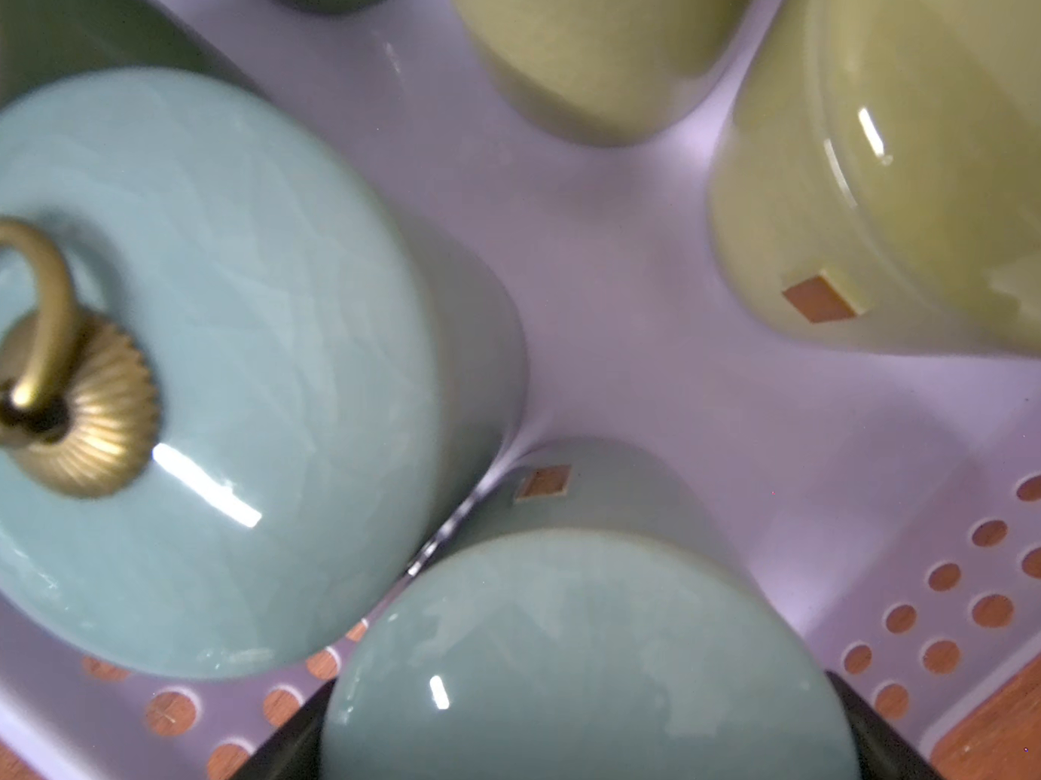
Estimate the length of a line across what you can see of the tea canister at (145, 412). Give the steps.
Actual size ~ 7.1 cm
Opposite edges: (7, 597), (337, 157)
Size in pixels = sqrt((337 - 7)**2 + (597 - 157)**2) = 550 px
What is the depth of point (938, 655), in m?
0.121
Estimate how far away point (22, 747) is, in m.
0.081
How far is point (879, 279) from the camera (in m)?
0.071
